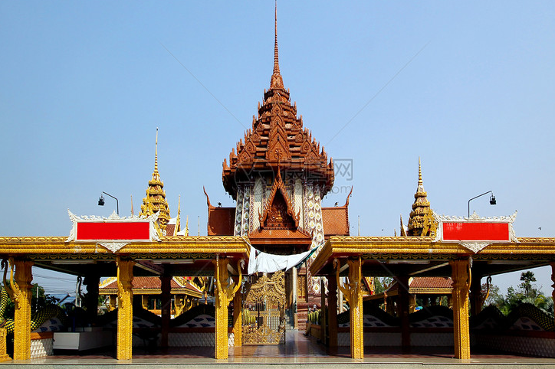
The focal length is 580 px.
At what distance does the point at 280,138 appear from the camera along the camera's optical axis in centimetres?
3660

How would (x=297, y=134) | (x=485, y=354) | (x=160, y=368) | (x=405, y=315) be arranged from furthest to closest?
(x=297, y=134), (x=405, y=315), (x=485, y=354), (x=160, y=368)

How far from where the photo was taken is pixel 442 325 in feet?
62.2

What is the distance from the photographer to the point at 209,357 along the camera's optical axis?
14.8m

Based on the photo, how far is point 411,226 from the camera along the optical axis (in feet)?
132

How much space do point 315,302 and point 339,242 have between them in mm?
19226

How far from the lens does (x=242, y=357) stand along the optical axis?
1498 centimetres

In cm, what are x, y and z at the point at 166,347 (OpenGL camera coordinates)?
(-356, -524, -1873)

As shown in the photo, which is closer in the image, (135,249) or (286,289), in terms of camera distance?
(135,249)

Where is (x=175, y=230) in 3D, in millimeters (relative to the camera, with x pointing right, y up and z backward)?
(-6620, -2975, -37907)

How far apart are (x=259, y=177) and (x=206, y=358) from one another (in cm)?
2209

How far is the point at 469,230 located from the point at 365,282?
1860 centimetres

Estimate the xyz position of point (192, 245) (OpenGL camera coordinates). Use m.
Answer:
(-2.08, -1.50, -14.30)

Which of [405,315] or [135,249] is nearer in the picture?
[135,249]

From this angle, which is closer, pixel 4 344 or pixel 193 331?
pixel 4 344

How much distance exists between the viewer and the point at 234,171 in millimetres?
36871

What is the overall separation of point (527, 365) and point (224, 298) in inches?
294

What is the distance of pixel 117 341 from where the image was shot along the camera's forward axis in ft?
47.5

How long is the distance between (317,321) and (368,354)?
862 cm

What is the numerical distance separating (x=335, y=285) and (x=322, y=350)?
2.12m

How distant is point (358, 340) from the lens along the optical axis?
558 inches

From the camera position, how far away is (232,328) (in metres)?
19.3

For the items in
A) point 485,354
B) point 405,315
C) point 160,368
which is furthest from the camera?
point 405,315
